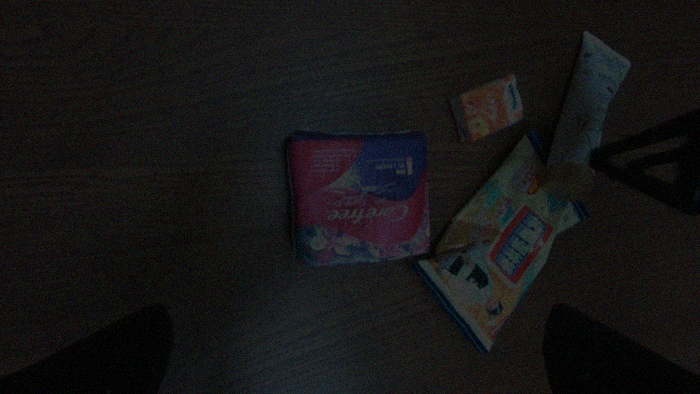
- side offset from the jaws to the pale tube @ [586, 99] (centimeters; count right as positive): +27
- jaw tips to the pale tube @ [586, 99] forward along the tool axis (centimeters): 34
